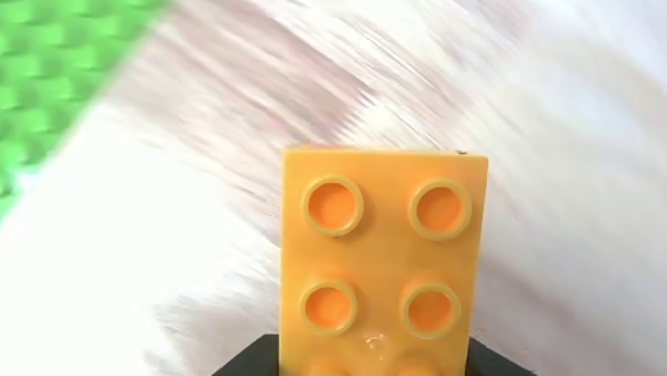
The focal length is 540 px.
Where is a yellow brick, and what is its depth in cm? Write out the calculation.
Position in the image: (376, 322)
Endpoints: (279, 326), (468, 332)
Size in pixels = sqrt((468 - 279)^2 + (332 - 326)^2) = 189 px
True size ≈ 3.2 cm
Distance = focal length * true size / size in pixels = 540 * 3.2 / 189 = 9.1 cm
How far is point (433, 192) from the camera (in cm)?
8.7
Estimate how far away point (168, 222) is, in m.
0.23
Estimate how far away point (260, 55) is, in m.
0.23
